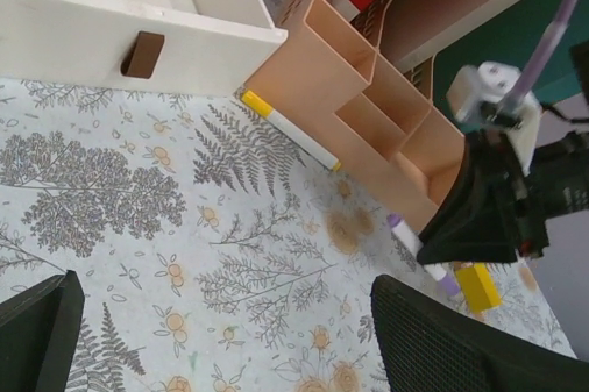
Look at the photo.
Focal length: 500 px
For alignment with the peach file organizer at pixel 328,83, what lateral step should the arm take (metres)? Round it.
0.09 metres to the right
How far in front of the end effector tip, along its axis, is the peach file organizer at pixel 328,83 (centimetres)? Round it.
31 centimetres
